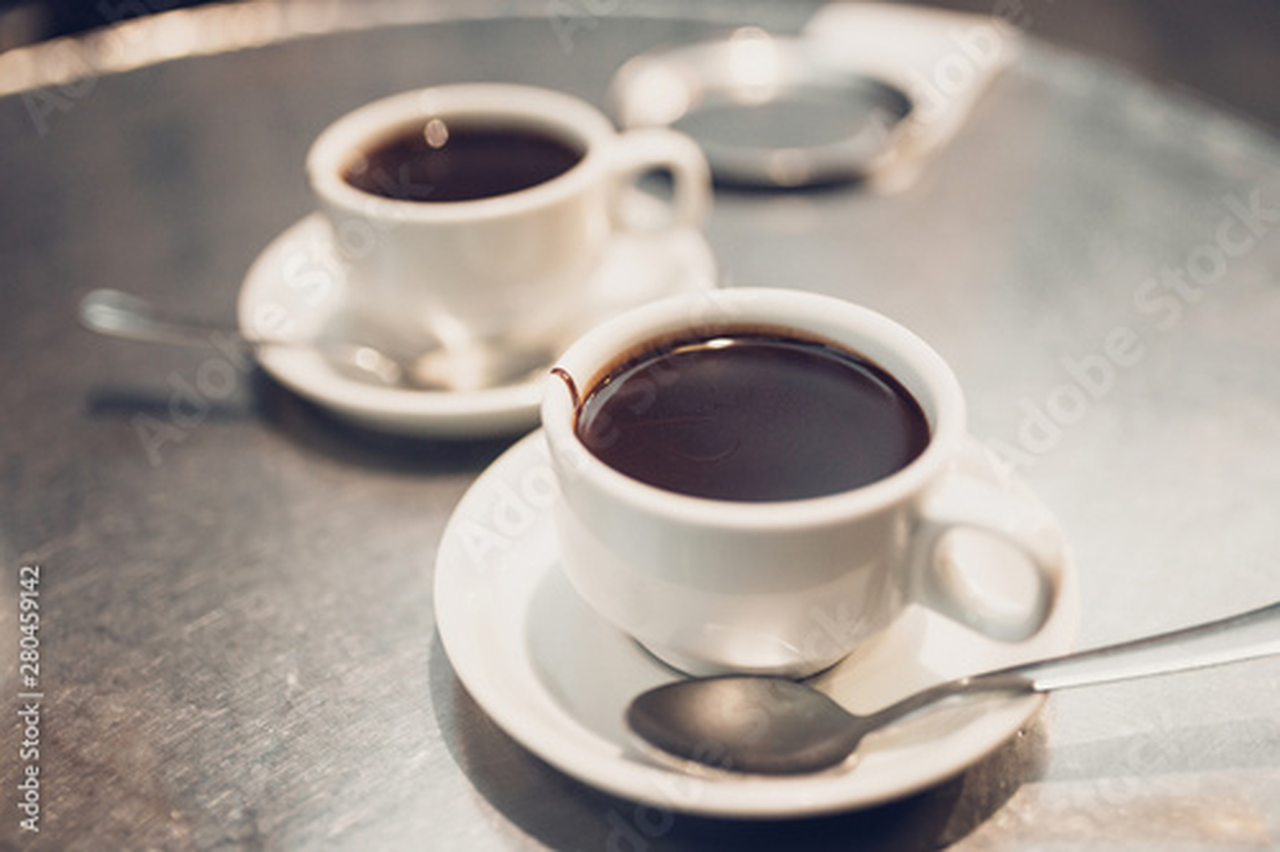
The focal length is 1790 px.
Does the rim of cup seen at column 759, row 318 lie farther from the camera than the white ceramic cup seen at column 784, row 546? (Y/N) Y
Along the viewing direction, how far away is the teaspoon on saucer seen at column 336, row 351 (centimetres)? 51.5 centimetres
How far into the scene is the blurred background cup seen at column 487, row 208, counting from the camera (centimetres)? 49.0 centimetres
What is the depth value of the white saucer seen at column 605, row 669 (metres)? 0.401 metres
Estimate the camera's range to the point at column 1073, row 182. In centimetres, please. 62.7 centimetres
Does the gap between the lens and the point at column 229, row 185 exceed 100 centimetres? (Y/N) N
